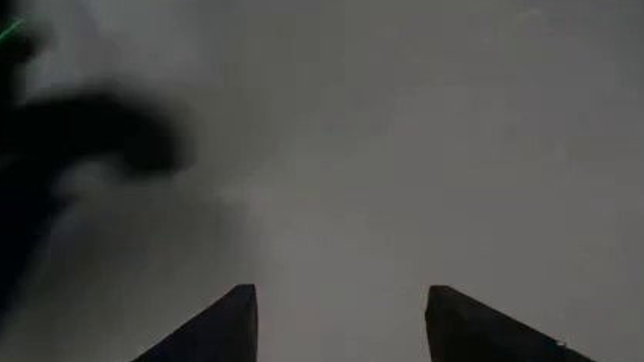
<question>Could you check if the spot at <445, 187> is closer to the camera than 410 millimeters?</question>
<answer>Yes</answer>
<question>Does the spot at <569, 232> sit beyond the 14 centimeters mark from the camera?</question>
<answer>Yes</answer>
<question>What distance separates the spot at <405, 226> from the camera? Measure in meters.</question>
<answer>0.211 meters</answer>
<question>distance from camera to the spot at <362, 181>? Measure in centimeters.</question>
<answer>22.6 centimeters</answer>
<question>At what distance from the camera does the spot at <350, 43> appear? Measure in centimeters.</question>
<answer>26.8 centimeters</answer>
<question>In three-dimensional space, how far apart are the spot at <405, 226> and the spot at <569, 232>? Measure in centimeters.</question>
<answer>6.3 centimeters</answer>
